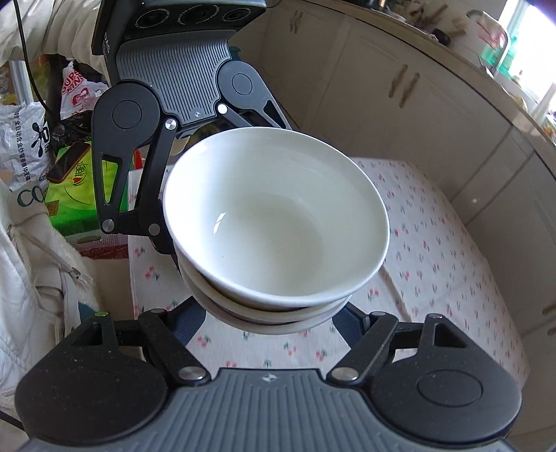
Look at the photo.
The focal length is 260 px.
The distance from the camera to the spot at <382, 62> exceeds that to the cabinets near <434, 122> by 4 inches.
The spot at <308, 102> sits 47 inches from the camera.
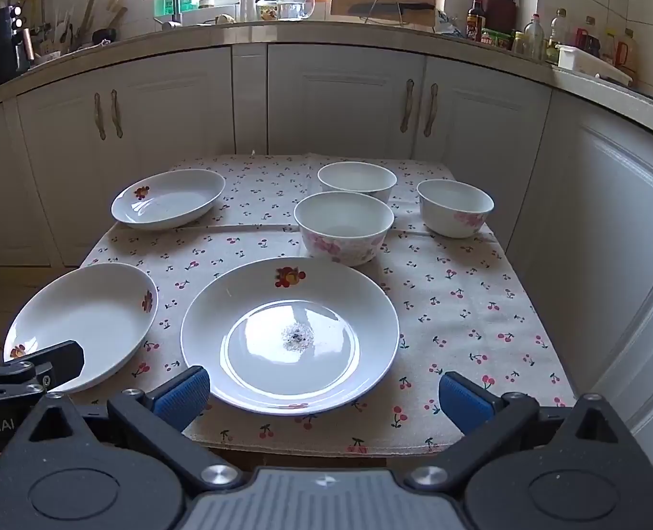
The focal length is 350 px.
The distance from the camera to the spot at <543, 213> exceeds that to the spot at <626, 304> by 13 inches.
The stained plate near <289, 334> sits 12 inches from the camera.
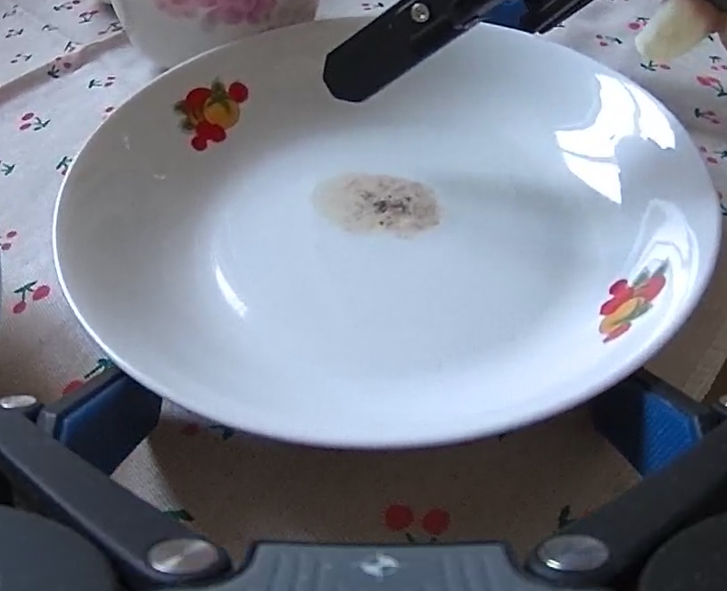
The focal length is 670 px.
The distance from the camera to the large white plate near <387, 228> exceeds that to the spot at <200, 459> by 2 inches.
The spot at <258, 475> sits 6 inches from the camera.
